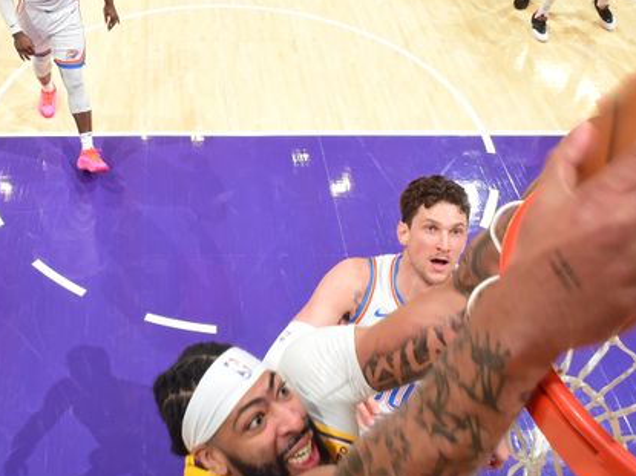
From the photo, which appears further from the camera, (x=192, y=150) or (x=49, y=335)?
(x=192, y=150)

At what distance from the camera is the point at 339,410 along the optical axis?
2182 millimetres

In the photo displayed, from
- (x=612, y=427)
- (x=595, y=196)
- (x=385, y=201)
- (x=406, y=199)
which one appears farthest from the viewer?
(x=385, y=201)

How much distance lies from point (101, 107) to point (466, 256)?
16.2 feet

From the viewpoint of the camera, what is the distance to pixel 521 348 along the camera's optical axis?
3.24 ft

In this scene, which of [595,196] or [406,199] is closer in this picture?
[595,196]

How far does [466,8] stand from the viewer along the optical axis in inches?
312

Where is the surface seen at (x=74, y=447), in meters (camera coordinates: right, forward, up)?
(-1.29, 3.96, -1.11)

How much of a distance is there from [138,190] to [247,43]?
7.45 feet

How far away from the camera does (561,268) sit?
924 millimetres

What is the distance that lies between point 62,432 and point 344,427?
2378 mm

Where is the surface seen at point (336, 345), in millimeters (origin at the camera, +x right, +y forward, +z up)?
(48, 2127, -293)

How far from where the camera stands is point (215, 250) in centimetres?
510

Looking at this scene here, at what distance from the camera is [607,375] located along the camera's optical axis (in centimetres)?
449

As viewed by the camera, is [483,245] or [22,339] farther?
[22,339]

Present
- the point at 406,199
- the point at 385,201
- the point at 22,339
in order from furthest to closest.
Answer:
the point at 385,201
the point at 22,339
the point at 406,199

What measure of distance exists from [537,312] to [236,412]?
1.25 m

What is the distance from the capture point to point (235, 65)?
6.86 metres

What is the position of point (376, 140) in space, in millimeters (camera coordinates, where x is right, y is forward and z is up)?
(436, 6163, 752)

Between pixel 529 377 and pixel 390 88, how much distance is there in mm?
5945

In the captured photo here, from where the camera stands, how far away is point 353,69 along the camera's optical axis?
6941 millimetres

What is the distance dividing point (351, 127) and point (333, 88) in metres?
0.59

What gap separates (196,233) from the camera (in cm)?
520
